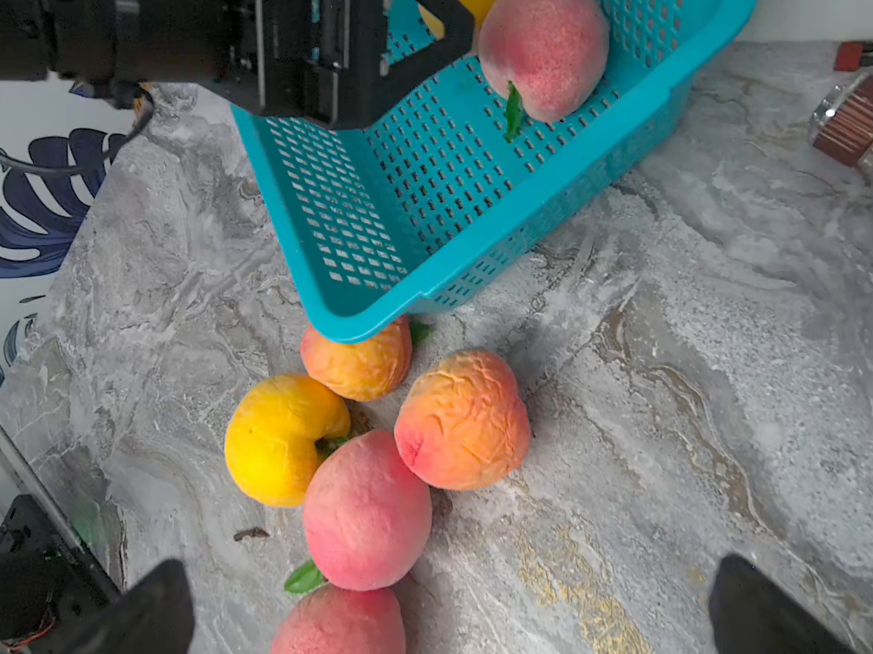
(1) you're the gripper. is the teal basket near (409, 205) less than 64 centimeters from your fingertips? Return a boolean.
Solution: True
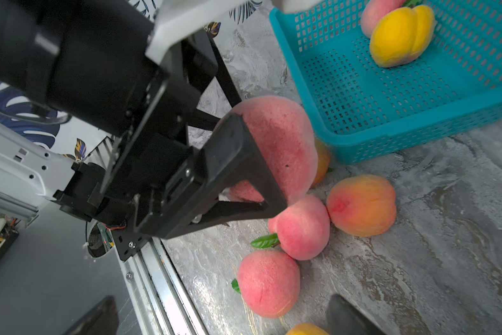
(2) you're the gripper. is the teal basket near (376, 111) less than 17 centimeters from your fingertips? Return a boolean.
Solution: False
